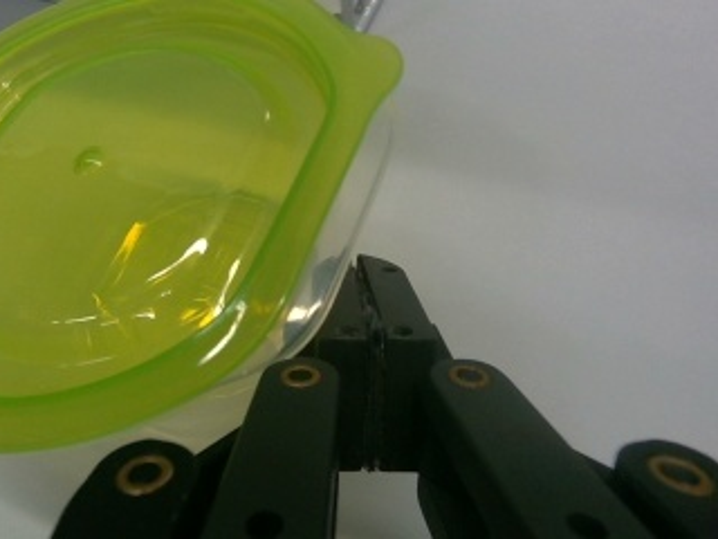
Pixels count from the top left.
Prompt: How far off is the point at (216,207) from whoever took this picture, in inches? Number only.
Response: 6.1

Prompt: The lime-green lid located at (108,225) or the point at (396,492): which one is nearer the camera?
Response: point at (396,492)

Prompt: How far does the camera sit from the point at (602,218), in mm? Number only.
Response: 150

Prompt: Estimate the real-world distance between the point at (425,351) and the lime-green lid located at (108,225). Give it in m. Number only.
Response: 0.127

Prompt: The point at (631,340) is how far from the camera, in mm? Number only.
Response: 135

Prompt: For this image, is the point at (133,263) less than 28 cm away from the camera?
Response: yes

